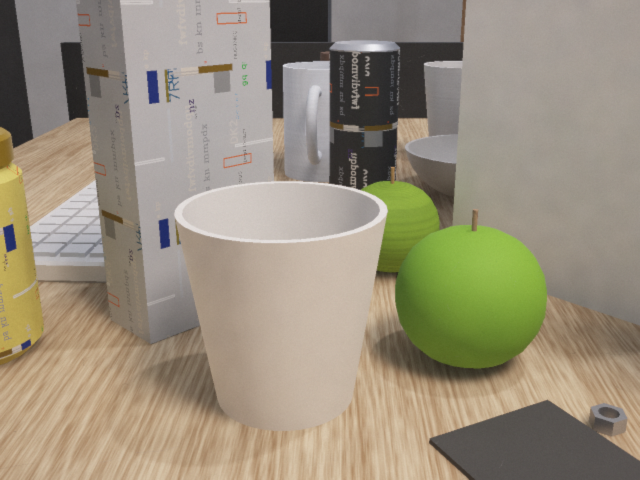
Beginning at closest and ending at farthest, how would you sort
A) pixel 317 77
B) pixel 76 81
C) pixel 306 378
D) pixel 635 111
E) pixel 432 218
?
pixel 306 378 < pixel 635 111 < pixel 432 218 < pixel 317 77 < pixel 76 81

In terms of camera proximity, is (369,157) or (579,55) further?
(369,157)

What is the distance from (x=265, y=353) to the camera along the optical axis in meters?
0.28

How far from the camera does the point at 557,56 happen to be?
1.272ft

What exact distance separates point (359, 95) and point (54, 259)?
9.47 inches

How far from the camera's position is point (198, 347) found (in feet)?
1.20

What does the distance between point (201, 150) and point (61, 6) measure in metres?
3.46

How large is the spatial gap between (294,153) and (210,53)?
330 mm

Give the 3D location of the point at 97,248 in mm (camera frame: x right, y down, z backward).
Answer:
(-141, 5, -454)

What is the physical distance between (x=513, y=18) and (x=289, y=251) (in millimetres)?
228

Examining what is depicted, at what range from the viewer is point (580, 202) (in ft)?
1.30

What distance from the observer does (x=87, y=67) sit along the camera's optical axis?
0.35 m

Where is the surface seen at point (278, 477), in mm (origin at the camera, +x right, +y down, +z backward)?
(-15, 88, -267)

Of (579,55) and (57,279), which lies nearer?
(579,55)

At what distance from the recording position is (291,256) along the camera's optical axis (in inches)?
10.13

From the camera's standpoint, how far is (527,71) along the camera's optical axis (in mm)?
403

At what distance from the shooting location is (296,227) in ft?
1.10
